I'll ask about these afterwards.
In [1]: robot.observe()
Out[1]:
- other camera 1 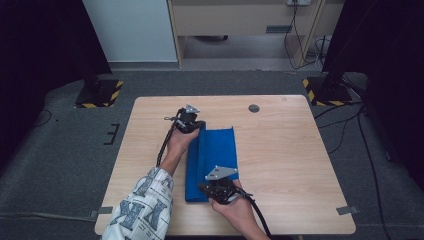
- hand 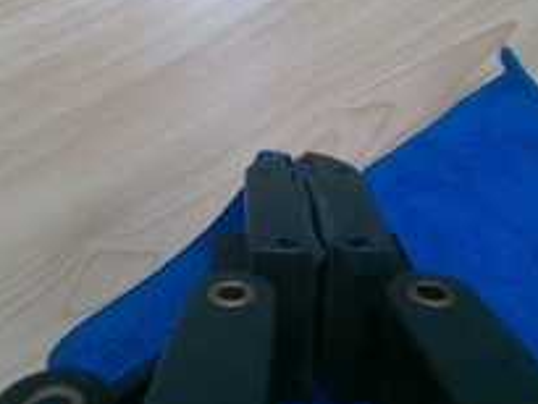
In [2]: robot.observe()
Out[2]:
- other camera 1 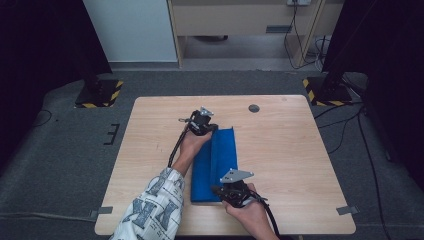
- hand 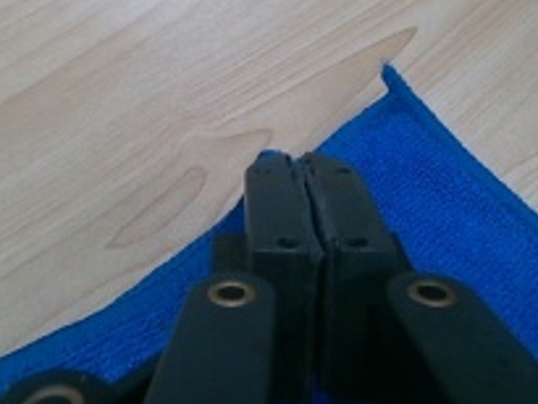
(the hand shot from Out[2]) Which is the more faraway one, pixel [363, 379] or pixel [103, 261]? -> pixel [103, 261]
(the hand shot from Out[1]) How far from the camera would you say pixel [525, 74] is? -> 20.1 cm
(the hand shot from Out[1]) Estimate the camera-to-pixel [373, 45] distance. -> 22.0 cm
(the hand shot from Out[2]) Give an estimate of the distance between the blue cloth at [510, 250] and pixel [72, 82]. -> 14.5 cm
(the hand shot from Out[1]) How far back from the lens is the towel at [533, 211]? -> 18.7 cm
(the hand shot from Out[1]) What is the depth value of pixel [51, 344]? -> 15.6 cm
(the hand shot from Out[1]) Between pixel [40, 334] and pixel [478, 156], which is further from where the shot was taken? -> pixel [478, 156]
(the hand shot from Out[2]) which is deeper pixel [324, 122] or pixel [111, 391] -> pixel [324, 122]
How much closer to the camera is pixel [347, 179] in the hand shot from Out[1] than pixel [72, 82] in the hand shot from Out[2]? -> 7.5 cm
